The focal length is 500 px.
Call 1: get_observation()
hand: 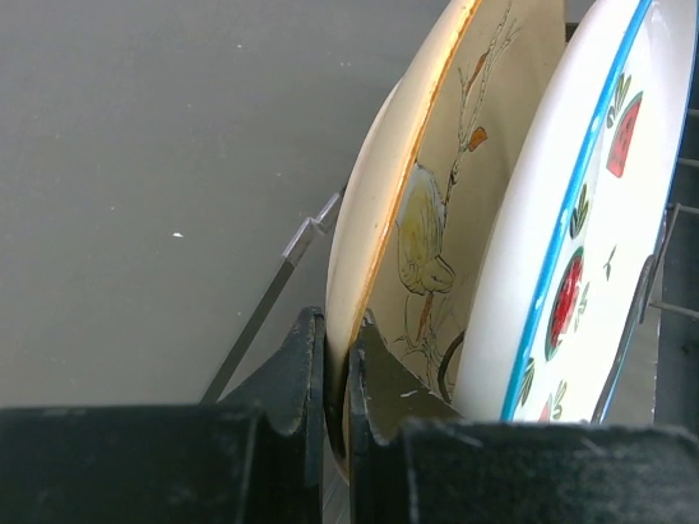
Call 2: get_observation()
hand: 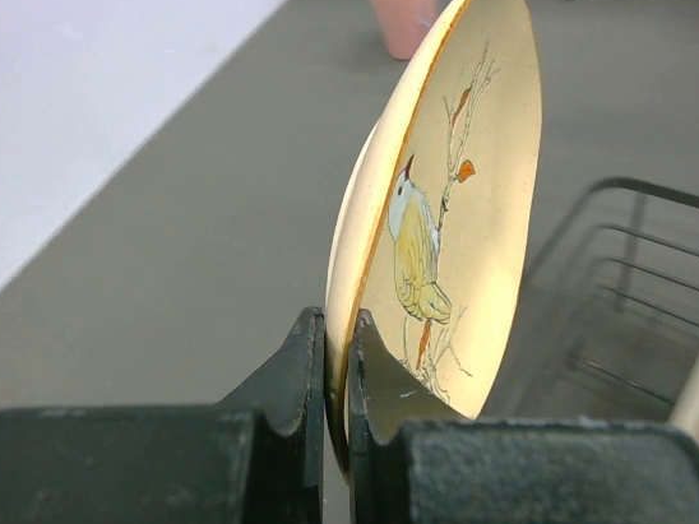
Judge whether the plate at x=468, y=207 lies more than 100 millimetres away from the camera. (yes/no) yes
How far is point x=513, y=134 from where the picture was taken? 236 millimetres
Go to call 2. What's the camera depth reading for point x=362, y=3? 749 millimetres
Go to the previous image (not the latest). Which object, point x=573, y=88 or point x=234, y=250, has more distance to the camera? point x=234, y=250
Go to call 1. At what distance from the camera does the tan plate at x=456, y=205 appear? 181 millimetres
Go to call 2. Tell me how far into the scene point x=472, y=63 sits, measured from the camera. 181 millimetres
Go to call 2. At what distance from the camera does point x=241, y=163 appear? 598 millimetres
